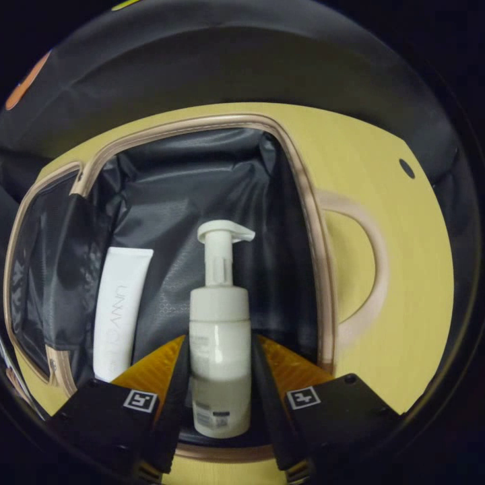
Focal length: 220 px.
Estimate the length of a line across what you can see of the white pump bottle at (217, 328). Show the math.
True size ≈ 3.6 cm
Endpoints: (188, 328), (250, 330)
Apparent size = √((250 − 188)² + (330 − 328)²) = 62 px
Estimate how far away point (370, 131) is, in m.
0.310
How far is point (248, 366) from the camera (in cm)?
11.4
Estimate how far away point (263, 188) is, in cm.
24.9
